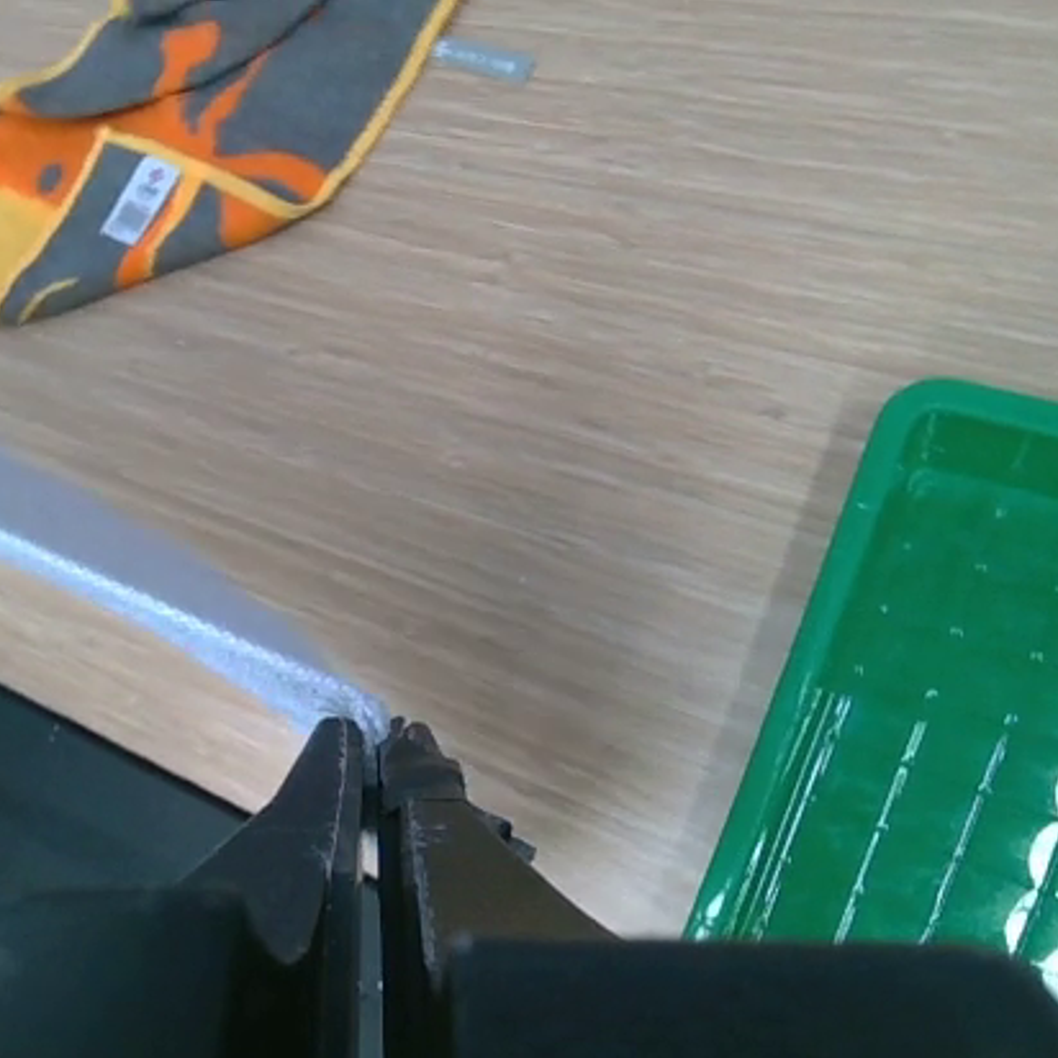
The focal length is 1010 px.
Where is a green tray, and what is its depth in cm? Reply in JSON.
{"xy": [982, 766], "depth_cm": 36.1}
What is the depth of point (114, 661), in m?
0.520
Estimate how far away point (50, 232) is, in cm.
56.4
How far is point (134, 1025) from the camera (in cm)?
3.1
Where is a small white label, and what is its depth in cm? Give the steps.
Position in the image: (152, 181)
Edge pixels: (118, 240), (164, 162)
Apparent size = √((164 − 118)² + (240 − 162)²) = 91 px
Actual size ≈ 4.8 cm
Depth = focal length × actual size / apparent size = 1010 × 4.8 / 91 = 53.3 cm
